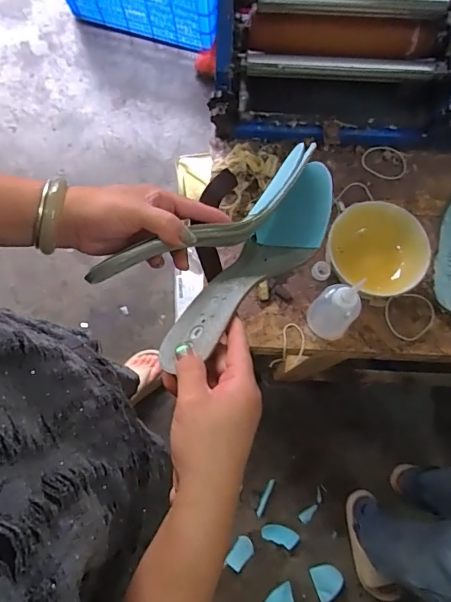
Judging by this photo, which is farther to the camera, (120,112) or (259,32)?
(120,112)

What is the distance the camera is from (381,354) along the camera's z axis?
0.682 m

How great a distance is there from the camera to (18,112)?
61.53 inches

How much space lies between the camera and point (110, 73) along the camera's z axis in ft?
5.314

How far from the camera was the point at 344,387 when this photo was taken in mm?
1278

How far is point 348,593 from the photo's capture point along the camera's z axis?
3.872ft

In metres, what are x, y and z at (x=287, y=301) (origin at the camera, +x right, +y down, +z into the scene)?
(0.098, 0.001, 0.683)

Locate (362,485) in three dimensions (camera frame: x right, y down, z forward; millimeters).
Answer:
(399, 538, 1267)

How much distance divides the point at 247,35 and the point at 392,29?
210 millimetres

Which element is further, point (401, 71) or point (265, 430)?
point (265, 430)

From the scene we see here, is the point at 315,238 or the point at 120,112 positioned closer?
the point at 315,238

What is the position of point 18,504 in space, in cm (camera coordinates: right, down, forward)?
(-9.1, 8.9, 19.0)

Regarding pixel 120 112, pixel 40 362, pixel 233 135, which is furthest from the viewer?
pixel 120 112

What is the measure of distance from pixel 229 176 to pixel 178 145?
3.814 feet

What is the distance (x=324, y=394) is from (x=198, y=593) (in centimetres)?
108.0

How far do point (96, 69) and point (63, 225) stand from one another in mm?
1523

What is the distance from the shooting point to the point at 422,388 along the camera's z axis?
3.986 ft

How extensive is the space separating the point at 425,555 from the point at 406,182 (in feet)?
2.359

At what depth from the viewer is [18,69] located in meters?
1.603

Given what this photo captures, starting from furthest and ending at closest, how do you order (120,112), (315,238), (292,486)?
(120,112) → (292,486) → (315,238)

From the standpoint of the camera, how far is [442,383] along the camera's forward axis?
1.217 meters

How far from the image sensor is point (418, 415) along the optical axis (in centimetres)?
120.4

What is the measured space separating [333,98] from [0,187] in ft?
1.965
